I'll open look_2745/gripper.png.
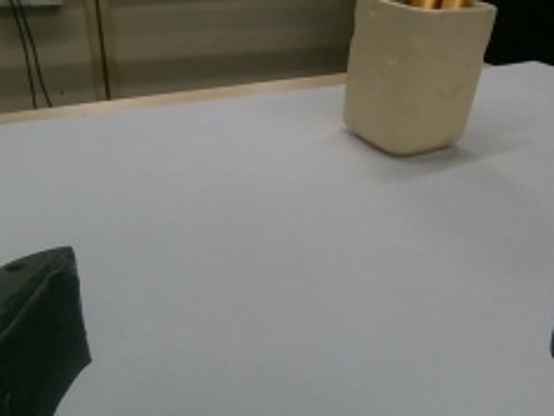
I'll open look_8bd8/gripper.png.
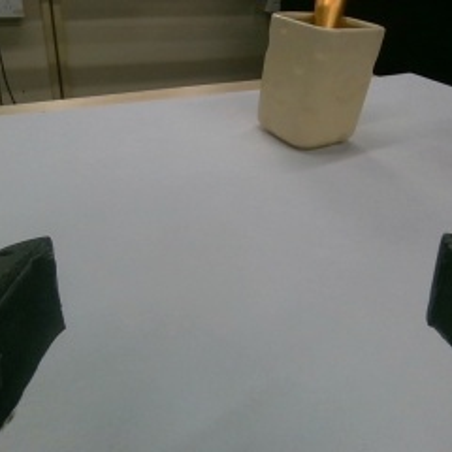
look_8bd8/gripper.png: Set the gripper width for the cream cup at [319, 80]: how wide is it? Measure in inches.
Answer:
approximately 3.8 inches
